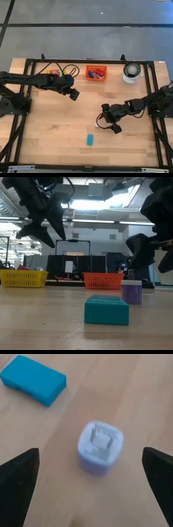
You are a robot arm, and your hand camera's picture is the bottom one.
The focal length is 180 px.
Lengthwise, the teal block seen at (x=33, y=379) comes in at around 65 mm.
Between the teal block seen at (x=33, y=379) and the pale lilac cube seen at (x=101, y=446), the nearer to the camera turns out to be the pale lilac cube.
